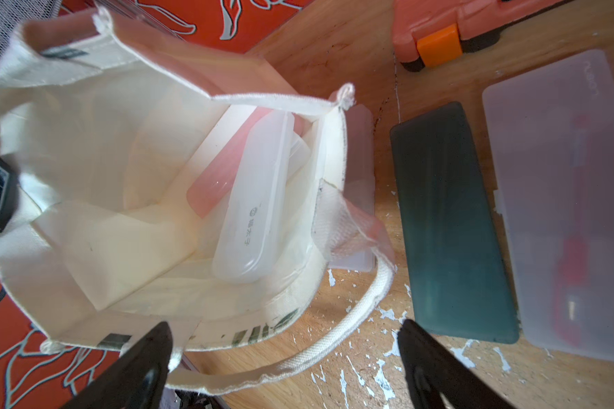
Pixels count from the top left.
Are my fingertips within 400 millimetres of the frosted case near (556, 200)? yes
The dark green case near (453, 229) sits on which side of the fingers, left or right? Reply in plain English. Relative to my fingers, the dark green case near (453, 229) is on my right.
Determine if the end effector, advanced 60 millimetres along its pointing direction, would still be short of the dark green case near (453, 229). yes
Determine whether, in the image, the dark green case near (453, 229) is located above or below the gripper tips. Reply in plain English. In the image, the dark green case near (453, 229) is above the gripper tips.
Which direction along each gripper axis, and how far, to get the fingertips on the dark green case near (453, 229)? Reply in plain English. The hand-frame displacement from the fingertips to the dark green case near (453, 229) is 146 millimetres right, 23 millimetres down and 111 millimetres forward.
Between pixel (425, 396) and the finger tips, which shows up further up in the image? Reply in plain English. In the image, the finger tips appear further up.
